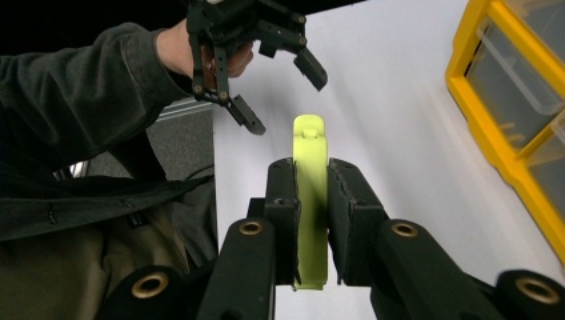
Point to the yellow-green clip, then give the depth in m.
<309, 200>, 0.094 m
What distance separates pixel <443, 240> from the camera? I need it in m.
0.287
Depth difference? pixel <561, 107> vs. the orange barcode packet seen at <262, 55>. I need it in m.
No orange barcode packet visible
